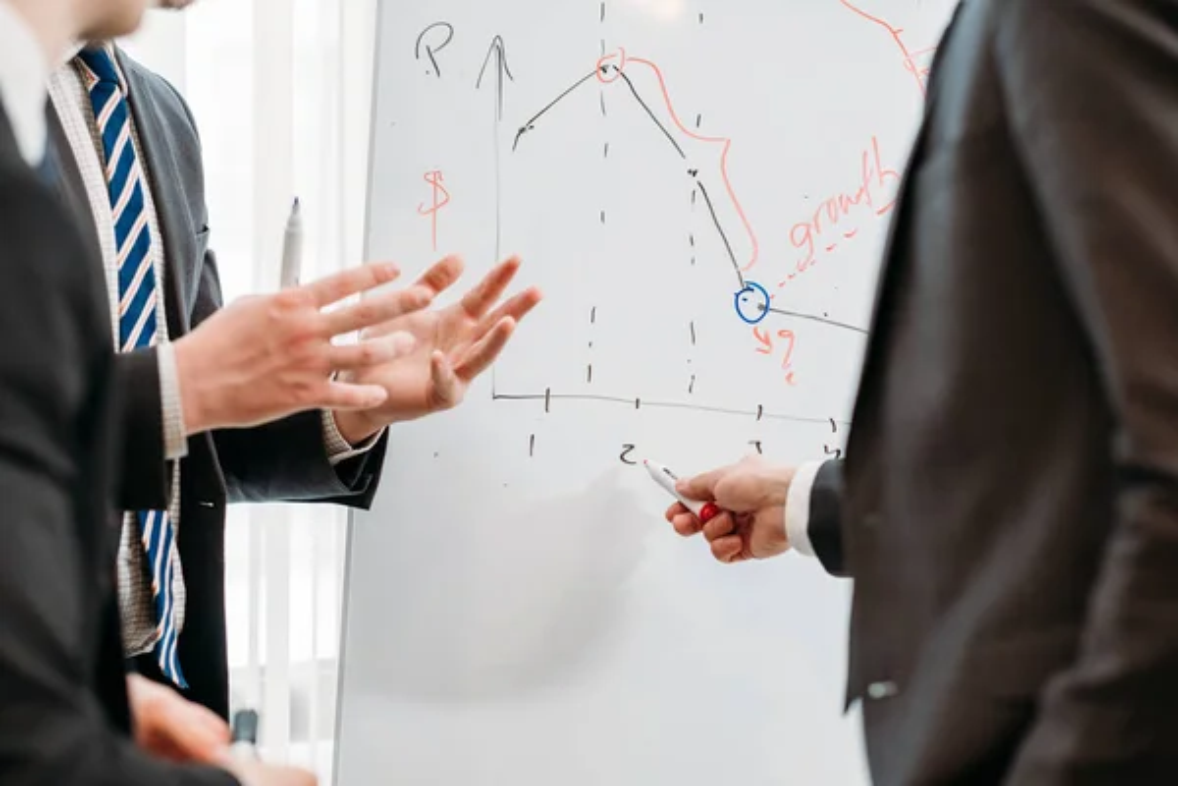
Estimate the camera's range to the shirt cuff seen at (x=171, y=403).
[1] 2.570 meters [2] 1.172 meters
[2] 1.172 meters
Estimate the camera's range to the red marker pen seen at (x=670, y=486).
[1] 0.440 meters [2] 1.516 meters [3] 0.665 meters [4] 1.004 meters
[2] 1.516 meters
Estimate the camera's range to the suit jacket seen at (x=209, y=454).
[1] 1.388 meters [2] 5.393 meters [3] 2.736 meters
[1] 1.388 meters
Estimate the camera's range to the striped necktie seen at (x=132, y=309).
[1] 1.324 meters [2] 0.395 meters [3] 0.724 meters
[1] 1.324 meters
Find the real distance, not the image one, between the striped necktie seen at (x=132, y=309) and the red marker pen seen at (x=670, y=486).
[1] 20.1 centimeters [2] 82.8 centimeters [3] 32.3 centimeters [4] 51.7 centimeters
[4] 51.7 centimeters
